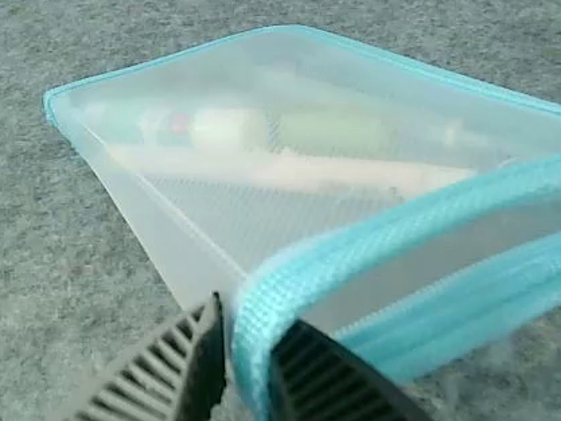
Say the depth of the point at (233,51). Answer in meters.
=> 0.27 meters.
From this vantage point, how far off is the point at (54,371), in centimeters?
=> 21 centimeters.
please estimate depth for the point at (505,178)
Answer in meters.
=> 0.13 meters.
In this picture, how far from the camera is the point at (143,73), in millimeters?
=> 277 millimeters.
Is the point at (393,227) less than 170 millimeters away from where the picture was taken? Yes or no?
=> Yes.
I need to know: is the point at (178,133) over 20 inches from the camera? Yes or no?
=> No.
